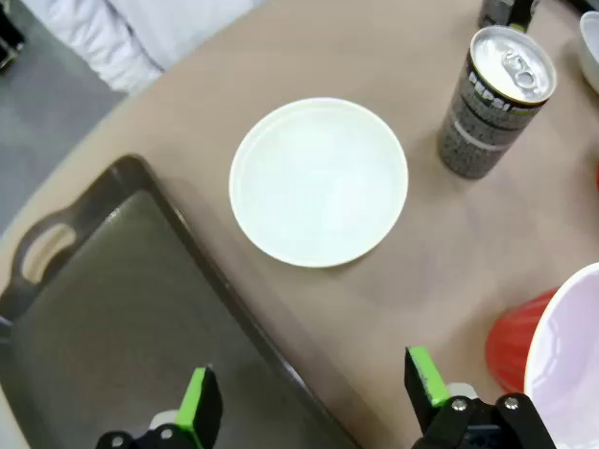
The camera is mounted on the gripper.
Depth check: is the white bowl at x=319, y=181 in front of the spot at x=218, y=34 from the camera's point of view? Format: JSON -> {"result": true}
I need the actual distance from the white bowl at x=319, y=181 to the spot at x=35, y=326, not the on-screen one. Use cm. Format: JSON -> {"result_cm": 27.4}
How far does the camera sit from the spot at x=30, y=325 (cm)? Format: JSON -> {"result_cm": 23.5}
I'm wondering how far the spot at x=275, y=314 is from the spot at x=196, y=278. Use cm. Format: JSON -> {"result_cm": 6.3}
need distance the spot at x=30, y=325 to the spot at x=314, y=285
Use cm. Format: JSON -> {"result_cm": 25.4}
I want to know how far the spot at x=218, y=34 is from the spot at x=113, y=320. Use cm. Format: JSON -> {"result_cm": 27.9}
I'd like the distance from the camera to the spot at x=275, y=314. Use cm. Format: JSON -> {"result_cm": 23.6}
